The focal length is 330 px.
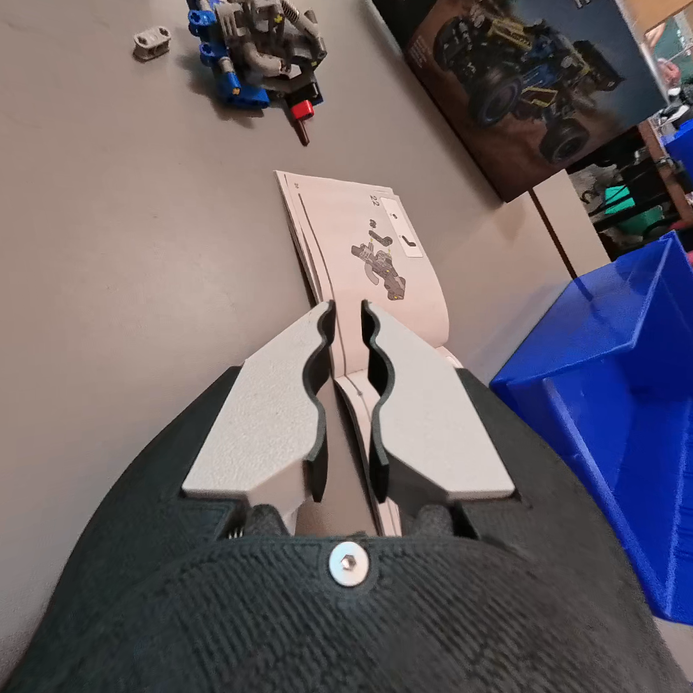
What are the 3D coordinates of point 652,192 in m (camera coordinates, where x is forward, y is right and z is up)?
(1.247, 1.177, 0.593)

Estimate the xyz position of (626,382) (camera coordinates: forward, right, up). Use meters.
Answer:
(0.436, 0.368, -0.046)

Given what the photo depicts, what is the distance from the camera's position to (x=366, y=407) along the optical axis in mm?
191

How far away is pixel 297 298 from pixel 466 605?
166 millimetres

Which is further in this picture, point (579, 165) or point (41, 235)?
point (579, 165)

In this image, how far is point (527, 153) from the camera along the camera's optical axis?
0.326m

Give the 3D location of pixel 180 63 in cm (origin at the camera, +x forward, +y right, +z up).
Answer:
(18.5, -9.6, 16.4)

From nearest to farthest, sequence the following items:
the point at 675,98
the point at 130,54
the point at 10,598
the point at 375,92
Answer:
the point at 10,598 < the point at 130,54 < the point at 375,92 < the point at 675,98

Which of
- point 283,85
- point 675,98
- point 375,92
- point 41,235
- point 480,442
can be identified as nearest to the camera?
point 480,442

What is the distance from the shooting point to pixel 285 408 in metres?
0.082

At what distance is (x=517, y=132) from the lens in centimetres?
31.6

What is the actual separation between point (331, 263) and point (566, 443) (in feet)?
0.667

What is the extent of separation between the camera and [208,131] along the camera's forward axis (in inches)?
7.31

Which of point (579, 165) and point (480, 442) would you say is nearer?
point (480, 442)

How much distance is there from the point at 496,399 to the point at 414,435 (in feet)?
0.083

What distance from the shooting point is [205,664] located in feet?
0.138

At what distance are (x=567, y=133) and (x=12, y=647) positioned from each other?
1.531 ft

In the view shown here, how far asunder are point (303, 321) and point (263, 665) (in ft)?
0.288

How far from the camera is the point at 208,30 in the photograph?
175mm

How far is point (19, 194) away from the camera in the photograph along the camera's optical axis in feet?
0.435

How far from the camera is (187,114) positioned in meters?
0.181

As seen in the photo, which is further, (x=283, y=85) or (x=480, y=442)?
(x=283, y=85)

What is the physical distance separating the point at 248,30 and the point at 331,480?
24.8cm
